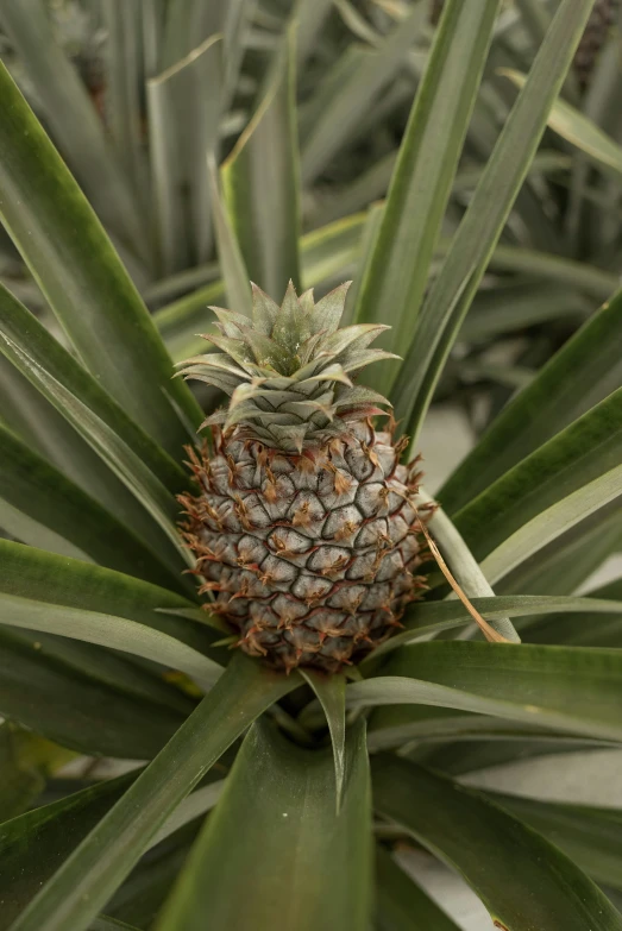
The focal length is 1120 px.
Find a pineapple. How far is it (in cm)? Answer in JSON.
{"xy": [301, 486], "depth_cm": 51.0}
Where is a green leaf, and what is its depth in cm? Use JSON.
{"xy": [269, 182], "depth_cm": 68.9}
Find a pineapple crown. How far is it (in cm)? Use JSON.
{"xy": [290, 370], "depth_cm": 50.7}
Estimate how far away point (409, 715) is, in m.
0.548
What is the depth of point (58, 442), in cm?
59.1
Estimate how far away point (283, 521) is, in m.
0.512
